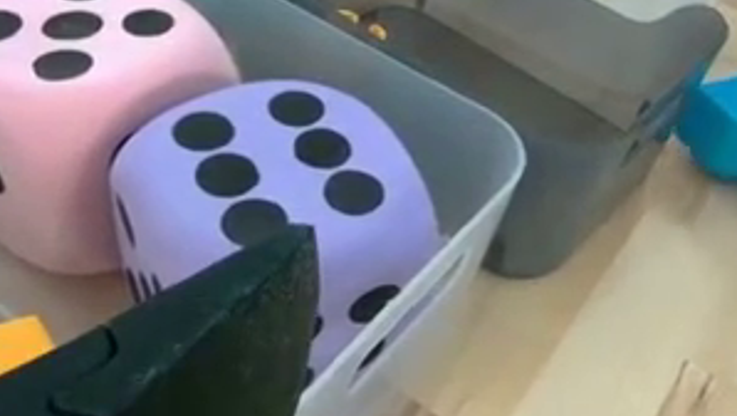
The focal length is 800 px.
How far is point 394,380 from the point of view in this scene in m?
0.284

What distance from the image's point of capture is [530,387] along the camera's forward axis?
0.291m

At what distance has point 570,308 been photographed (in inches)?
12.48

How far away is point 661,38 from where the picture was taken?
0.358 m

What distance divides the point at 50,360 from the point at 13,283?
25.2 centimetres

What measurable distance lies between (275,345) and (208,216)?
0.130 meters

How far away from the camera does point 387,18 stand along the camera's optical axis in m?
0.436

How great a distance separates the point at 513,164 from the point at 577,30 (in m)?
0.172

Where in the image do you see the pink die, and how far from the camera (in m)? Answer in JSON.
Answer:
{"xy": [48, 130], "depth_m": 0.251}

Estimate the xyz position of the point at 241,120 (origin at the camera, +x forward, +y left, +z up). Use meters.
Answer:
(0.245, 0.037, 0.026)

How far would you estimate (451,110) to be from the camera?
10.65 inches

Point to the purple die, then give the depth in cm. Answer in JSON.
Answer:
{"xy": [283, 206], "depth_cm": 22.4}

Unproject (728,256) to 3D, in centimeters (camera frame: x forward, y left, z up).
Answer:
(34.1, -16.0, -2.2)

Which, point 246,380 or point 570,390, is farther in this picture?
point 570,390

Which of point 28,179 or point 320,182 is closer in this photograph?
point 320,182

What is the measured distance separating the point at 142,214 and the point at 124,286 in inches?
3.32

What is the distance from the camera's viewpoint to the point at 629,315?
1.034 feet

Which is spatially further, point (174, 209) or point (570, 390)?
point (570, 390)

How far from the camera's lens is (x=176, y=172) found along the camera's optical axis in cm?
22.9
